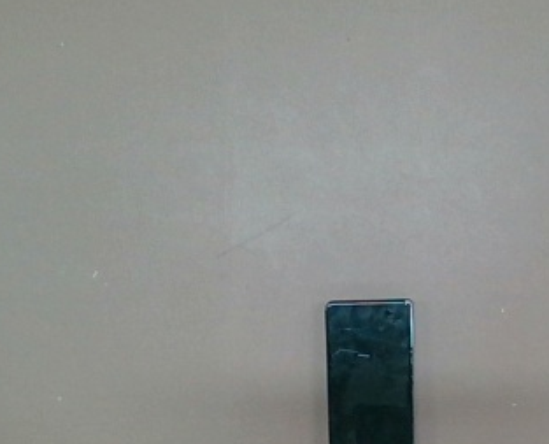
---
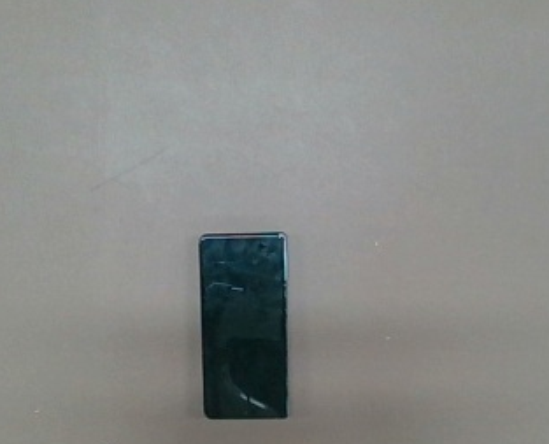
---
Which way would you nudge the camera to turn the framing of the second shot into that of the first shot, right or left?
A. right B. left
B.
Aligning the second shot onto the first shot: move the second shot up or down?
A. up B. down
B.
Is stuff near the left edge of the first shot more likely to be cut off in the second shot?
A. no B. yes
B.
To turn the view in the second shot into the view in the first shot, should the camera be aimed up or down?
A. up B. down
A.
